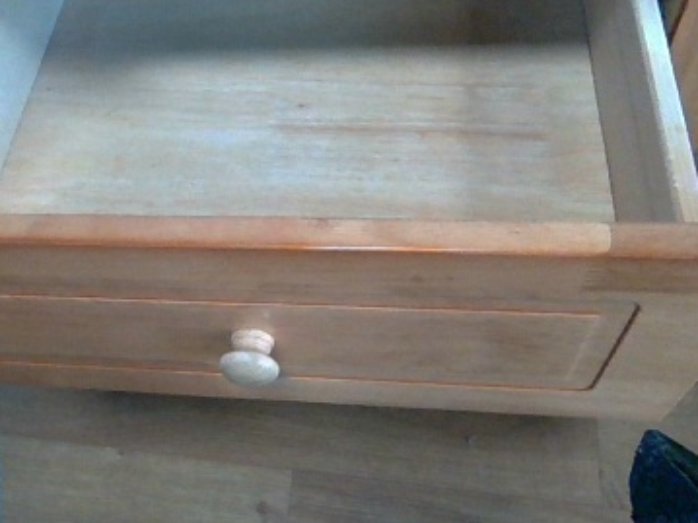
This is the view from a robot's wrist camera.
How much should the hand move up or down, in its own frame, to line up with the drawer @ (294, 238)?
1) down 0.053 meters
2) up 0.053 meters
1) down 0.053 meters
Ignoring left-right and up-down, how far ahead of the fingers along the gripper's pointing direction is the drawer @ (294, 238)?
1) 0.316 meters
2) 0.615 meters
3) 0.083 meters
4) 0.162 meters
4) 0.162 meters
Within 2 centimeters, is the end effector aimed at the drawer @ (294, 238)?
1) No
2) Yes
1) No
